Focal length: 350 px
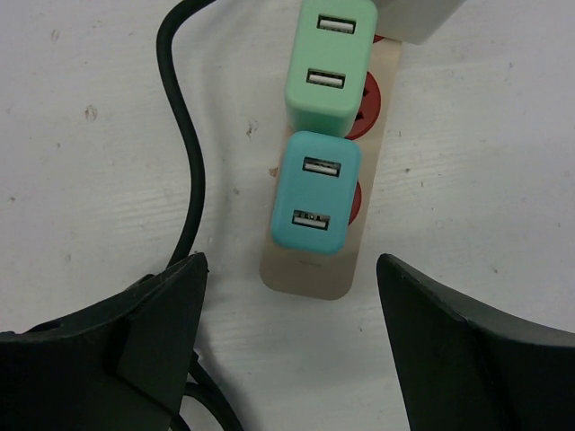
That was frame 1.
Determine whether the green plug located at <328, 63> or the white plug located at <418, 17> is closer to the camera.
The green plug.
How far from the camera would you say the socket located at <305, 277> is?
180 millimeters.
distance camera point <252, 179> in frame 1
195 millimeters.
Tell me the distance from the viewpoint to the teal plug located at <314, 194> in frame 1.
121 millimeters.
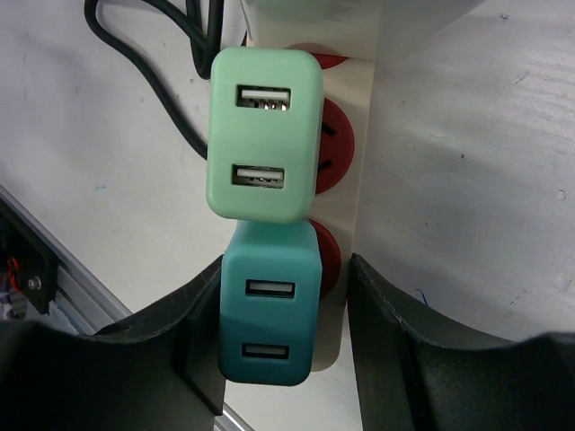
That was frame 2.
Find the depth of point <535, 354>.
35 millimeters.
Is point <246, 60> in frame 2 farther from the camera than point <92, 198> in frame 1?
No.
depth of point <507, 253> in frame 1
195 millimeters.
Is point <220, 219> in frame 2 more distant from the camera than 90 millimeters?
Yes.
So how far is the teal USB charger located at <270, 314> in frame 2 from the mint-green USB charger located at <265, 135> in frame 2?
45 millimeters.
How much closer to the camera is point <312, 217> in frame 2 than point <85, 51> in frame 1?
65 millimeters.
